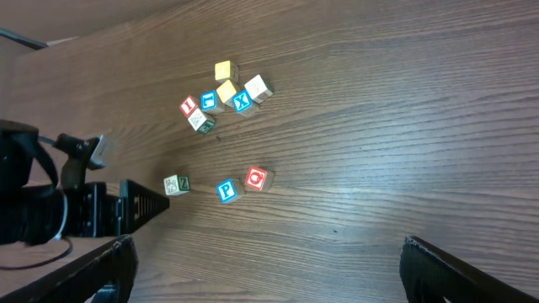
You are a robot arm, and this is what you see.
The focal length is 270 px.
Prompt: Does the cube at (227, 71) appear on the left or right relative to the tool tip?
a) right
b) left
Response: b) left

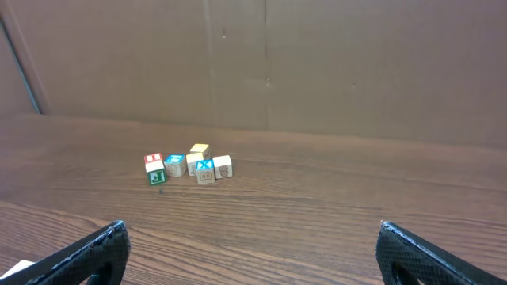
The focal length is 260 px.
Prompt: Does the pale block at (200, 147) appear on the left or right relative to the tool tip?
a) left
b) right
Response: a) left

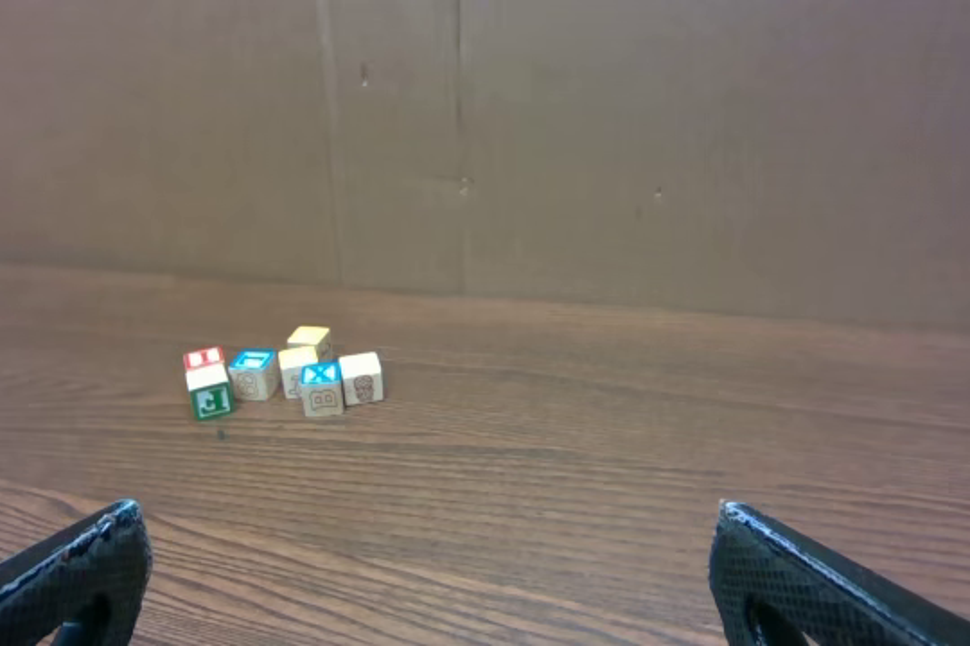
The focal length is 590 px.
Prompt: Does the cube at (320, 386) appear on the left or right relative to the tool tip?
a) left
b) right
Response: a) left

